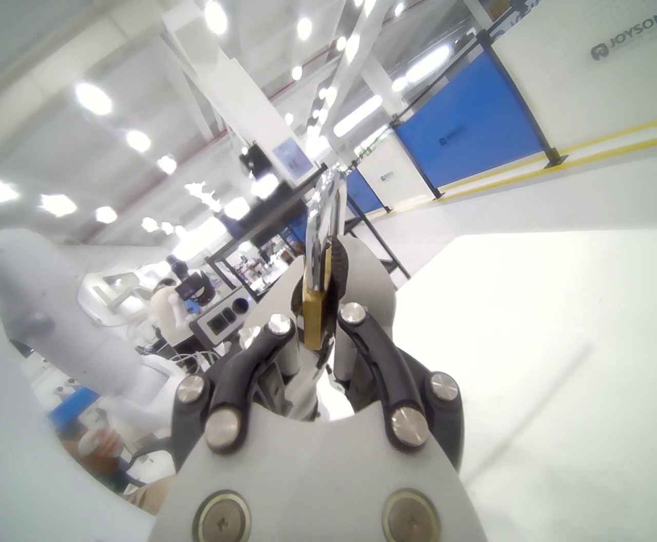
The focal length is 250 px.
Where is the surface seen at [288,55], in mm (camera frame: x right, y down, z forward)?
(-672, -3628, 4199)

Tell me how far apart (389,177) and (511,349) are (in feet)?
12.825

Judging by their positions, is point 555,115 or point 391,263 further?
point 555,115

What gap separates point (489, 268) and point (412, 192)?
3495 millimetres

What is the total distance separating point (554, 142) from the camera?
1.865 meters

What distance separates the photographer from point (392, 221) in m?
4.073

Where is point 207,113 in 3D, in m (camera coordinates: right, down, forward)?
(-2.149, -2.680, 4.355)

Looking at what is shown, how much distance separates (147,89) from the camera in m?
3.264

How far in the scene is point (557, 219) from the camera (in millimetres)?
1440

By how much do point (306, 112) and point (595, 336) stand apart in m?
6.226

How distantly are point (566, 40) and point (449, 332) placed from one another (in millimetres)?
2173

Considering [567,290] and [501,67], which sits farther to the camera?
[501,67]

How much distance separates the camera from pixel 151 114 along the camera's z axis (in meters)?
3.635

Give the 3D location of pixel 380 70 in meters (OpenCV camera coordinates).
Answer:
(1.122, -3.970, 4.966)

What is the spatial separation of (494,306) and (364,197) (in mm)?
4656

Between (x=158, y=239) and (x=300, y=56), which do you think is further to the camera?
(x=158, y=239)

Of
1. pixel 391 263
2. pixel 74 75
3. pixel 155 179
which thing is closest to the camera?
pixel 391 263

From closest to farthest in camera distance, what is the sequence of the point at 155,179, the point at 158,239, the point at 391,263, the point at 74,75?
1. the point at 391,263
2. the point at 74,75
3. the point at 155,179
4. the point at 158,239

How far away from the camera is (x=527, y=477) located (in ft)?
0.735

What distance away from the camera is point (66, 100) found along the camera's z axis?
2.686m

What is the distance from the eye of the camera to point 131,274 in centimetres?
491.2

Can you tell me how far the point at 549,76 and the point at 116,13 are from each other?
399.4 cm

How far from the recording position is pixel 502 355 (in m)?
0.351
